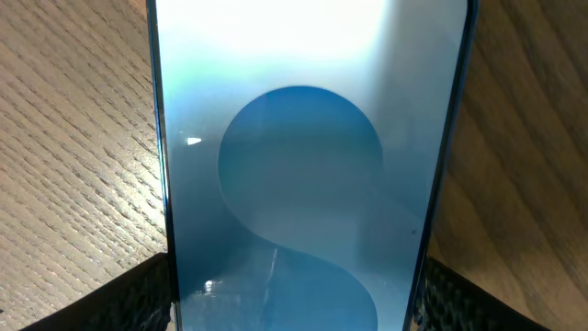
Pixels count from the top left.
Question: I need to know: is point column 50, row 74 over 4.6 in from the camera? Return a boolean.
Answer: False

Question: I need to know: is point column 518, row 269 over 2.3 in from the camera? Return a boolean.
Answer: True

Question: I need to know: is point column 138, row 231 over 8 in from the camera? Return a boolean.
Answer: False

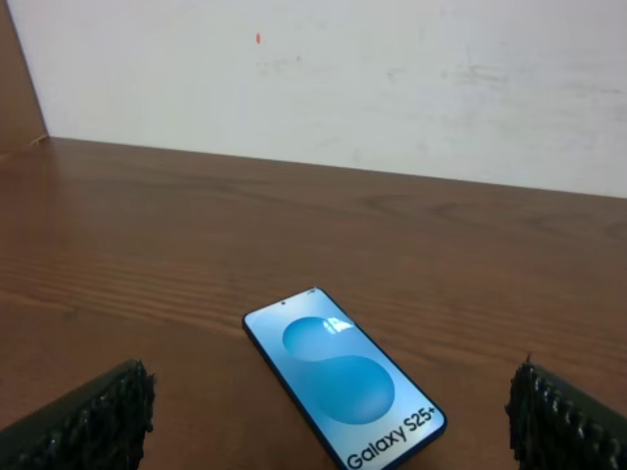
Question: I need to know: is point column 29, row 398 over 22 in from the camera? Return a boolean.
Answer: False

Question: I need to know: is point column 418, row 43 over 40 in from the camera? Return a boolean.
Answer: False

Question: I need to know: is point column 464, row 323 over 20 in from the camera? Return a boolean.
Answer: False

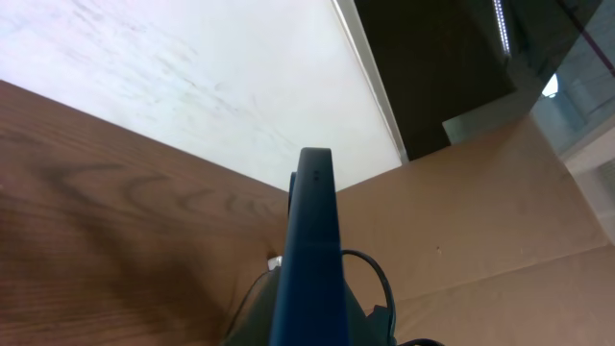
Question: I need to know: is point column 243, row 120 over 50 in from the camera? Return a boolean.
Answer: False

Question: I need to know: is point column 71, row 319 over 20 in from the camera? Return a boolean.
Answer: False

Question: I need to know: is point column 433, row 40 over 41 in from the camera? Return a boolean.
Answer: False

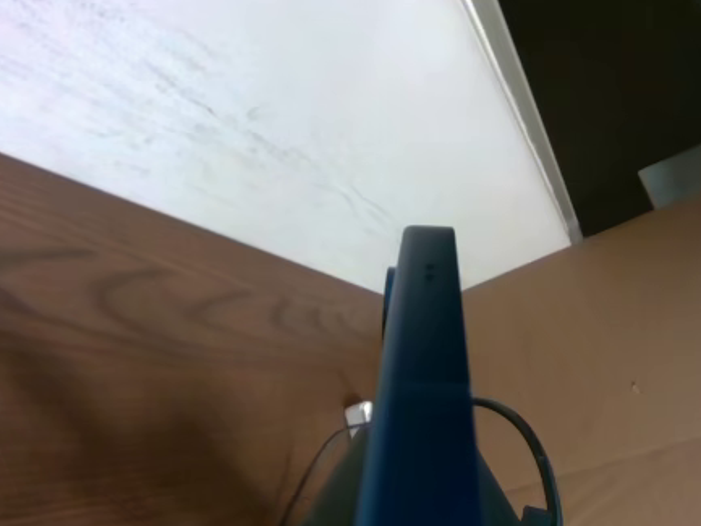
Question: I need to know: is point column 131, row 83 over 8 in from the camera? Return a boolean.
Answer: True

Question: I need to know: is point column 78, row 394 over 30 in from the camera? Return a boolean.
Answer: False

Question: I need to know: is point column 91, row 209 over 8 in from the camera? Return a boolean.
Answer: True

